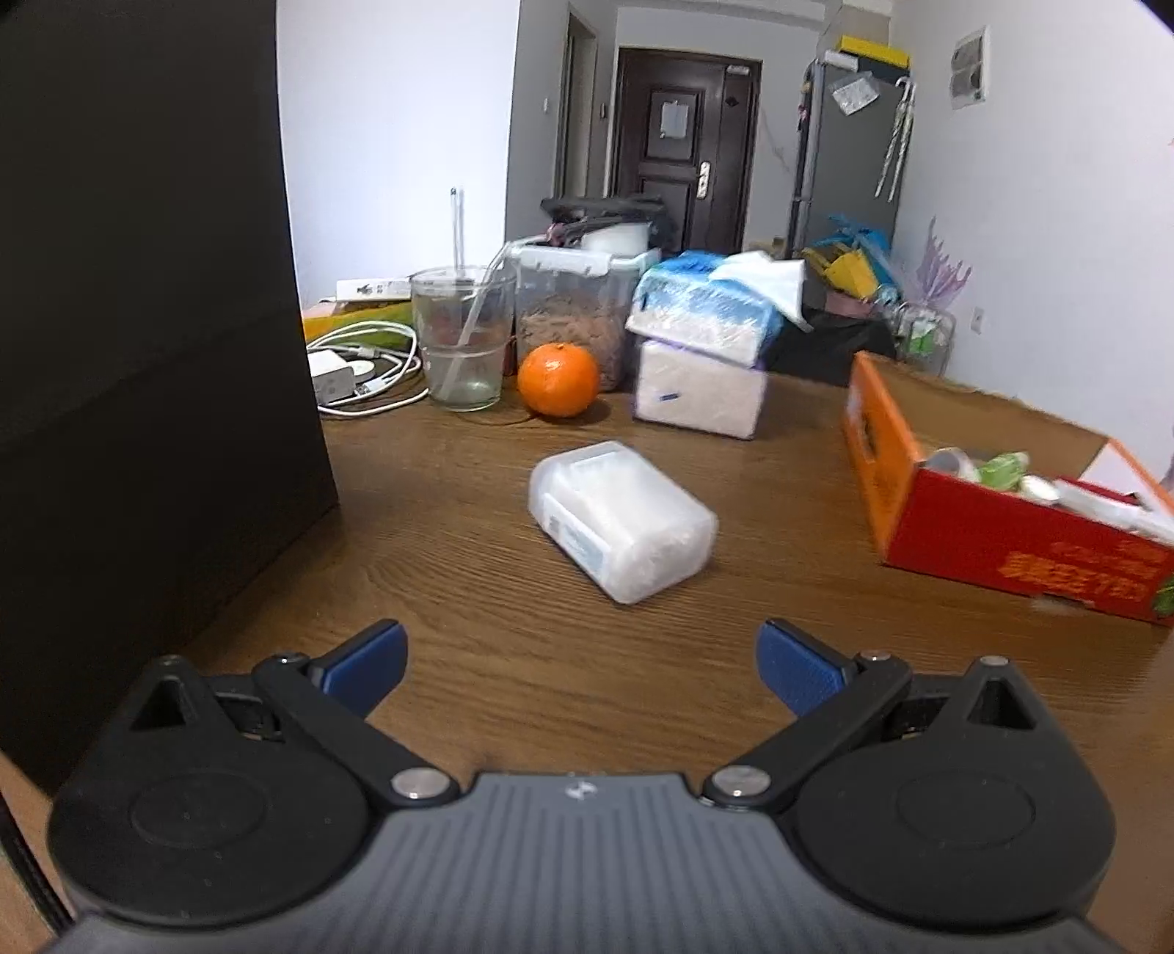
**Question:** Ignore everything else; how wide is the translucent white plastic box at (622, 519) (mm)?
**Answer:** 96 millimetres

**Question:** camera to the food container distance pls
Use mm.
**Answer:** 452 millimetres

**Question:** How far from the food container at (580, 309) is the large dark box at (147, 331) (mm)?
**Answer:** 348 millimetres

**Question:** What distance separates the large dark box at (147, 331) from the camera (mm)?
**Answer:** 166 millimetres

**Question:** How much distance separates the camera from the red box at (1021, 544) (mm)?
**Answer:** 260 millimetres

